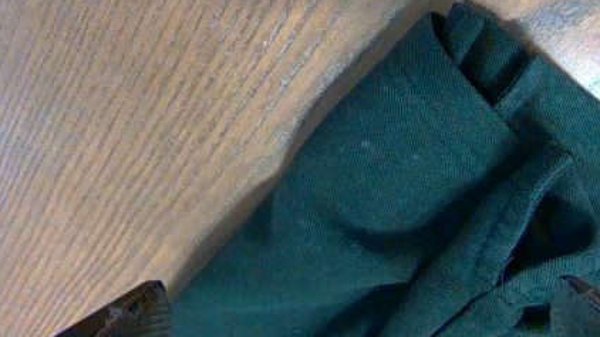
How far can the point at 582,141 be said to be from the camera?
5.85 inches

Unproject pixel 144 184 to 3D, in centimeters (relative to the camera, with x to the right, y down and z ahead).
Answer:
(-7.1, 0.7, 22.6)

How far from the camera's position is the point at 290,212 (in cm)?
17.5

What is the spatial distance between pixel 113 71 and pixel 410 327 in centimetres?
16.2

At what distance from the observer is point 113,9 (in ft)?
0.64

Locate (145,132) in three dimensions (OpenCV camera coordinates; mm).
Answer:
(-67, -16, 214)

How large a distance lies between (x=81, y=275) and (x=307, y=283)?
144mm

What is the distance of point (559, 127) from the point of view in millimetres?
148

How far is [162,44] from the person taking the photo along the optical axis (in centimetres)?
19.3

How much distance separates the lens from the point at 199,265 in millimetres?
235

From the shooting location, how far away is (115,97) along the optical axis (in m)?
0.21

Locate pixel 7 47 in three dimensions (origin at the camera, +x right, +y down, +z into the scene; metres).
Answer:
(-0.129, -0.054, 0.220)

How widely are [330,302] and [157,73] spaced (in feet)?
0.39

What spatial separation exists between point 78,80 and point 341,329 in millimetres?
159

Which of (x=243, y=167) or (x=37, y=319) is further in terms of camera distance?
(x=37, y=319)

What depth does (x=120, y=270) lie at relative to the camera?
0.25 m

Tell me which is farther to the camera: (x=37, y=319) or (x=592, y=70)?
(x=37, y=319)

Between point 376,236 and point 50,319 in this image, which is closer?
point 376,236

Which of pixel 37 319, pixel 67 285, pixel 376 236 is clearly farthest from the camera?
pixel 37 319

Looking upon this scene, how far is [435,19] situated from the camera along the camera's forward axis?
0.15 metres

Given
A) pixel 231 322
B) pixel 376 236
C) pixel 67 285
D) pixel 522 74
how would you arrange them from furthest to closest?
pixel 67 285 > pixel 231 322 > pixel 376 236 > pixel 522 74

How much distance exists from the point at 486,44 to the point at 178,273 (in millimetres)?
181

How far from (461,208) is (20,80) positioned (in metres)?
0.20
